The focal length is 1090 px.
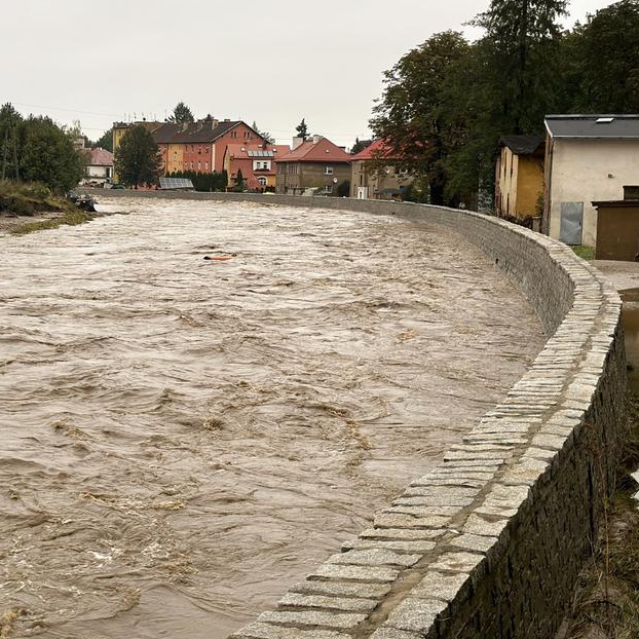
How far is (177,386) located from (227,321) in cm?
536

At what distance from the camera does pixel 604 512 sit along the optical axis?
7.06 meters

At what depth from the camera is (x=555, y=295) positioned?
1604 cm

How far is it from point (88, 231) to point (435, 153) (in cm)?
2536

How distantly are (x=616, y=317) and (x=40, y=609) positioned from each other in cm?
643

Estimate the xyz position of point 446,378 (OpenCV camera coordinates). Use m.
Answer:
(1.54, 0.72, 13.20)

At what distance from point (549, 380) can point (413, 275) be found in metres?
18.3

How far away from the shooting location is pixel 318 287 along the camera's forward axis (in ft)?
76.2

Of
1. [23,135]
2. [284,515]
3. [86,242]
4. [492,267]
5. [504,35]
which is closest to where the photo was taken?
[284,515]

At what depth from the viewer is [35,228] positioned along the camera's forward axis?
4245cm

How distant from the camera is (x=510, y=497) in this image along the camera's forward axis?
492 centimetres

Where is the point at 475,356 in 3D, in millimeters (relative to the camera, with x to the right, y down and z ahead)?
(2110, 508, 14778)

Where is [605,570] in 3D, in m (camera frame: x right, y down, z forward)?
(1.68, 1.48, 6.41)

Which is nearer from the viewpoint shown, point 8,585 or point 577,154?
point 8,585

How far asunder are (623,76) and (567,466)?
50.8 m

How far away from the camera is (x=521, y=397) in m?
7.19

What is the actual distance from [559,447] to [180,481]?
3.88 meters

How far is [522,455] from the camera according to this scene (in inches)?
221

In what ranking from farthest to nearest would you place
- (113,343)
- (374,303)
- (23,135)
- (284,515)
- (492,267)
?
(23,135)
(492,267)
(374,303)
(113,343)
(284,515)

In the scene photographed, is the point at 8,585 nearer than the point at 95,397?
Yes

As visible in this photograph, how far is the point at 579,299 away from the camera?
12104 millimetres

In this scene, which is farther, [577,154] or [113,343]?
[577,154]

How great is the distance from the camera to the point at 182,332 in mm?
16536
